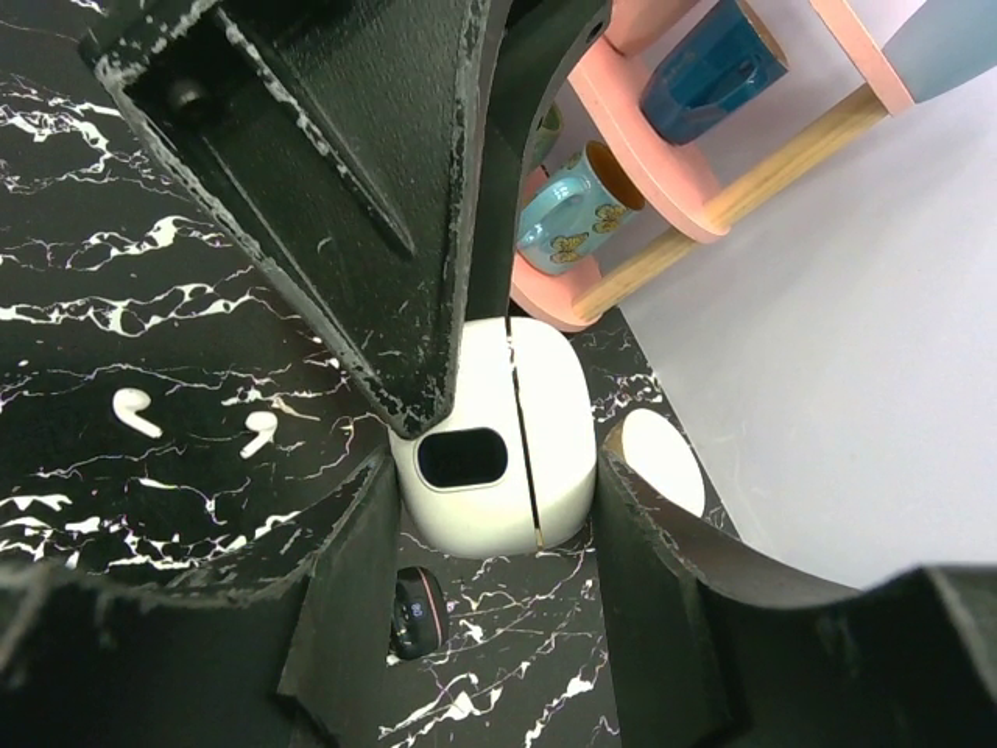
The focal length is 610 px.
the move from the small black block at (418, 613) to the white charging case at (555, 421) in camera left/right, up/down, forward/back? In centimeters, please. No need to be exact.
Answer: Right 6 cm, up 13 cm, back 25 cm.
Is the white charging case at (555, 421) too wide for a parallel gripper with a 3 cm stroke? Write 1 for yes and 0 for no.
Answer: 1
